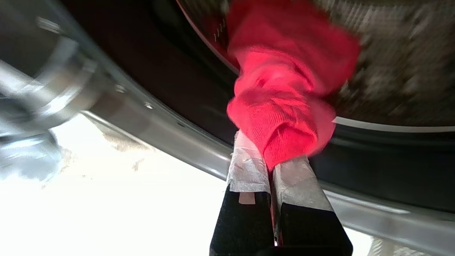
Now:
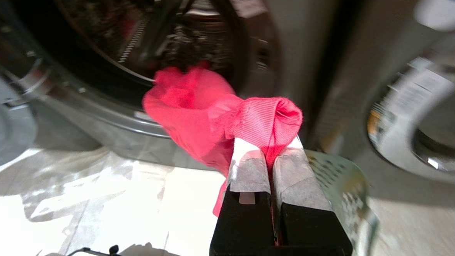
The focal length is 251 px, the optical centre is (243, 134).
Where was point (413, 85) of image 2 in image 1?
out of view
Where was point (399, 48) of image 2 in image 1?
out of view
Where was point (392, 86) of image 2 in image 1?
out of view
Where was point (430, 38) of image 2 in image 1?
out of view
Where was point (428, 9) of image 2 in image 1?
out of view
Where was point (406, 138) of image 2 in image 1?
out of view
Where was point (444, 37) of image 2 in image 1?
out of view
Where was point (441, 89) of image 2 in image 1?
out of view
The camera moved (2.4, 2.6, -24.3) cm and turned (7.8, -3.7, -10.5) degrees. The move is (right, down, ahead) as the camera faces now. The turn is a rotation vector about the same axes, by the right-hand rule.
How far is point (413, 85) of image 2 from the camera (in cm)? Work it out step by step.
Match in image 1: out of view, so can't triangulate
Depth by eye: about 40.7 cm
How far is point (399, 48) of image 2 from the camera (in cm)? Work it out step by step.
Match in image 1: out of view, so can't triangulate
Depth by eye: about 35.5 cm
